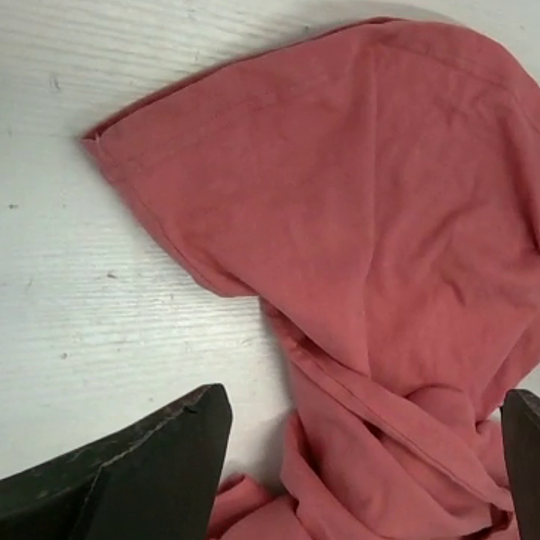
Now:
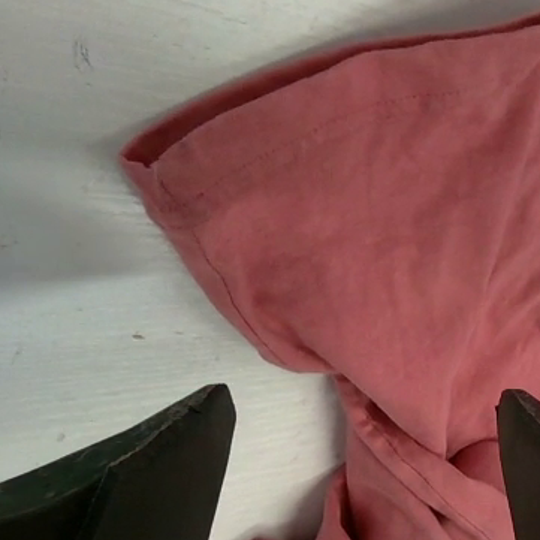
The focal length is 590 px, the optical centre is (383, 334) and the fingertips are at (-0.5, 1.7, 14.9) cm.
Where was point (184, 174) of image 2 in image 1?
[119, 146]
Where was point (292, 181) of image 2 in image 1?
[200, 156]
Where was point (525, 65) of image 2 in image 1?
[344, 63]
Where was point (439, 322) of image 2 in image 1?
[334, 259]
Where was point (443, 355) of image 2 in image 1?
[340, 284]
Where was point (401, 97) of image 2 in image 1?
[262, 94]
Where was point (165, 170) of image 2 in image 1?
[106, 143]
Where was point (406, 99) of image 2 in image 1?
[265, 94]
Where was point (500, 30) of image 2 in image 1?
[311, 39]
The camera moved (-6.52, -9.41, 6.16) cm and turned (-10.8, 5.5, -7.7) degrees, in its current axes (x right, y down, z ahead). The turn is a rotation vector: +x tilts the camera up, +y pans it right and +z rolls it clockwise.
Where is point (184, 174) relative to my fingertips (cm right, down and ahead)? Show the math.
Match in image 1: (119, 146)
Lens distortion: small
Corrected for the turn = (119, 146) rotated by (10.8, -5.5, 7.7) degrees = (59, -44)
Parallax in y = -44 − 174 = -218 px
Pixels from centre = -44 − 334 = -378 px
Depth = (focal length × move down − pixels from centre × move ahead) ÷ parallax = (590 × (-9.41) − (-378) × 6.16) ÷ (-218) = (-5551.9 − (-2328.48)) ÷ (-218) = -3223.42 ÷ (-218) = 14.8 cm
Right of the camera = (x − centre x) × depth ÷ focal length = (184 − 383) × 14.8 ÷ 590 = -5.0 cm
Down from the camera = (y − centre y) × depth ÷ focal length = (174 − 334) × 14.8 ÷ 590 = -4.0 cm
Offset = (right, down, depth) − fingertips = (-5.0, -4.0, 14.8) − (-0.5, 1.7, 14.9) = (-4.5, -5.7, -0.1) cm
Is that point where the fingertips would close? no
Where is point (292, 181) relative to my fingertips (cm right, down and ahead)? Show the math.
Match in image 1: (200, 156)
Lens distortion: small
Corrected for the turn = (200, 156) rotated by (10.8, -5.5, 7.7) degrees = (154, -14)
Parallax in y = -14 − 181 = -195 px
Pixels from centre = -14 − 334 = -348 px
Depth = (focal length × move down − pixels from centre × move ahead) ÷ parallax = (590 × (-9.41) − (-348) × 6.16) ÷ (-195) = (-5551.9 − (-2143.68)) ÷ (-195) = -3408.22 ÷ (-195) = 17.5 cm
Right of the camera = (x − centre x) × depth ÷ focal length = (292 − 383) × 17.5 ÷ 590 = -2.7 cm
Down from the camera = (y − centre y) × depth ÷ focal length = (181 − 334) × 17.5 ÷ 590 = -4.5 cm
Offset = (right, down, depth) − fingertips = (-2.7, -4.5, 17.5) − (-0.5, 1.7, 14.9) = (-2.2, -6.2, 2.6) cm
Is that point where the fingertips would close? no
